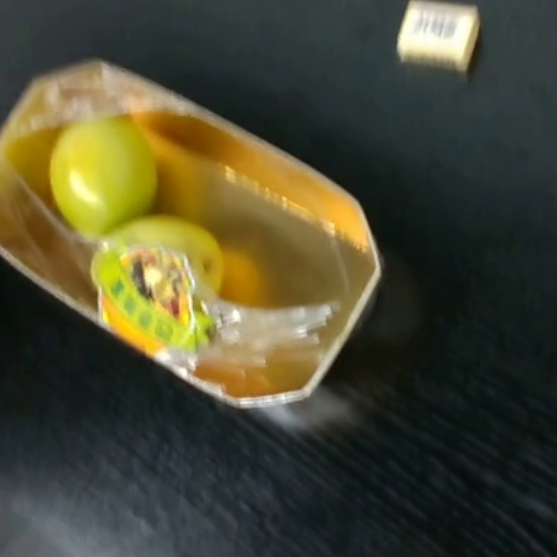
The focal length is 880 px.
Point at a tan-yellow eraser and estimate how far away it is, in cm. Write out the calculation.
Pixel: (438, 35)
Endpoints: (402, 27), (475, 39)
Size in the image = √((475 - 402)² + (39 - 27)²) = 74 px
Actual size ≈ 3.6 cm
Depth = focal length · actual size / size in the image = 880 · 3.6 / 74 = 42.8 cm
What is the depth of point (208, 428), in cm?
39.7
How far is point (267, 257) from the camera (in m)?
0.41
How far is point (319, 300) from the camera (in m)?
0.40
